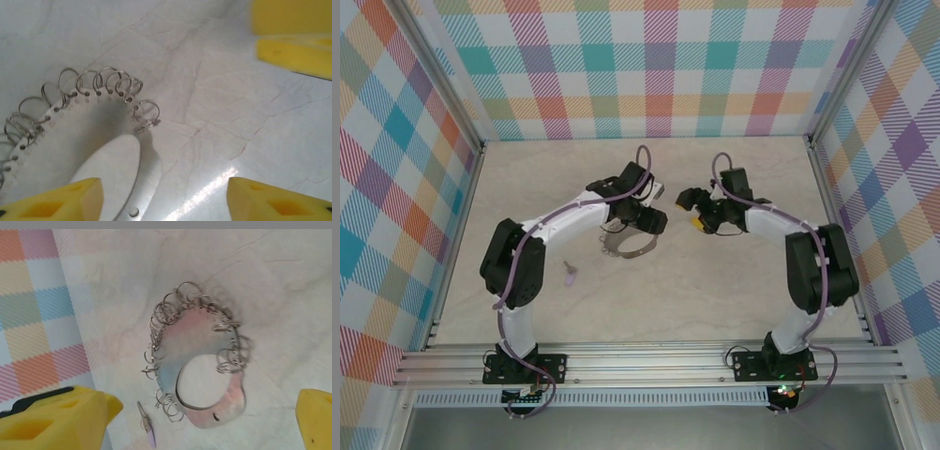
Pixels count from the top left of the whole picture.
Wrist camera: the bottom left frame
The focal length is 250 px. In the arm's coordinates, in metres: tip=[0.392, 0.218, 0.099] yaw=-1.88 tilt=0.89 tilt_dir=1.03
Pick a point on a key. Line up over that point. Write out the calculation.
Key: pixel (148, 428)
Going straight down, the gripper lands at: (314, 340)
Error right in the picture ≈ -0.243 m
Error up in the picture ≈ -0.230 m
Picture right, in the arm's axes = (cos(yaw), sin(yaw)) = (cos(-1.88), sin(-1.88)) = (-0.304, -0.953)
Picture up, in the arm's axes = (-sin(yaw), cos(yaw)) = (0.953, -0.304)
Move = error right × picture right + error up × picture up = -0.243 × (-0.304, -0.953) + (-0.230) × (0.953, -0.304) = (-0.145, 0.301) m
New position = tip + move = (0.392, 0.218) + (-0.145, 0.301) = (0.247, 0.519) m
Length of the move = √((-0.145)² + 0.301²) = 0.334 m
Lined up before the move (within 0.02 m)? 0.334 ≥ 0.02, so no
